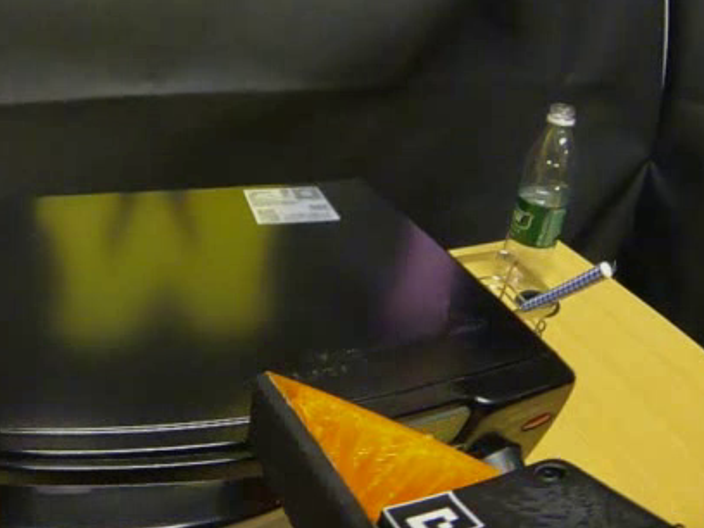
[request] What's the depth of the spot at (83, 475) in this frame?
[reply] Around 12.6 cm
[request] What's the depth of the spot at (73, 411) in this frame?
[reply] Around 13.8 cm
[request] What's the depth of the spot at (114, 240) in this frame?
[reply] Around 22.1 cm
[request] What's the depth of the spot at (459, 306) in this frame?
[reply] Around 21.5 cm
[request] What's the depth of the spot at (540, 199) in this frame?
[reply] Around 51.1 cm
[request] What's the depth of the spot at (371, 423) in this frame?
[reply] Around 13.0 cm
